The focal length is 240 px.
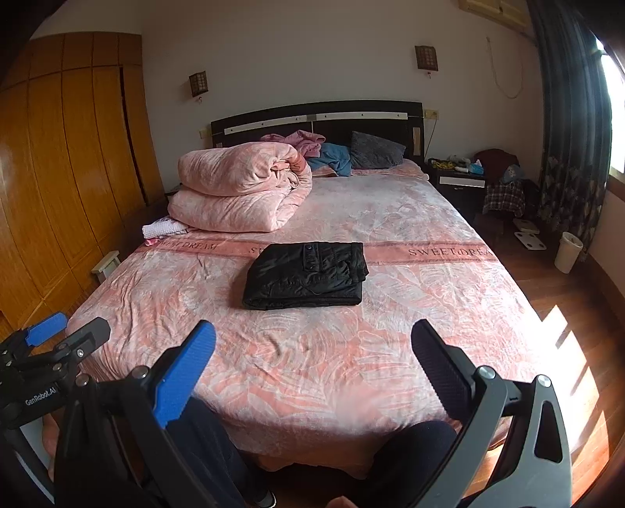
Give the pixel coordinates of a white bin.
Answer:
(568, 252)

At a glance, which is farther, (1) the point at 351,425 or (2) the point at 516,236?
(2) the point at 516,236

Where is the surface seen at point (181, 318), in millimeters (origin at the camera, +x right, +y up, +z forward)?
(-391, -183, 612)

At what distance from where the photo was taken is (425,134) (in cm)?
177.5

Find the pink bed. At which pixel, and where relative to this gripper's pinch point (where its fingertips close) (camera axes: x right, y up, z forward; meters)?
(422, 313), offset (0.275, -0.109, 0.427)

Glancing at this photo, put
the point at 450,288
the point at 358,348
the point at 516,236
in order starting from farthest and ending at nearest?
the point at 516,236 → the point at 450,288 → the point at 358,348

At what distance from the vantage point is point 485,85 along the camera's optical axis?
1372 mm

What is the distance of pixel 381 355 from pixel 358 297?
0.174 m

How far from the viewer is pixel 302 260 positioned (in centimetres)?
67.9

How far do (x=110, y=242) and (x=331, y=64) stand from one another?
2525 millimetres

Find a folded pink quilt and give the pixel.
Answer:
(238,188)

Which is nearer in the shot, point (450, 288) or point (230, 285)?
point (450, 288)

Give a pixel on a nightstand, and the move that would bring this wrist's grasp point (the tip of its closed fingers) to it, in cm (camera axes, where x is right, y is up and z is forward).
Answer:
(461, 180), offset (120.1, 65.5, 149.2)

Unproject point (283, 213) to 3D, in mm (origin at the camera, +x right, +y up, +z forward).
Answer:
(-138, 195, 1072)

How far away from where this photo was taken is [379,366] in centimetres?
44.7

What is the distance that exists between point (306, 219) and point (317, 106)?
1309 millimetres

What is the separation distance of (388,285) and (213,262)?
62.4 centimetres

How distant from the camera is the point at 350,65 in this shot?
1559mm

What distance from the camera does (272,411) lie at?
15.11 inches

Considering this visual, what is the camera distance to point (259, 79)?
66.81 inches

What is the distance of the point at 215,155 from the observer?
1.020 m
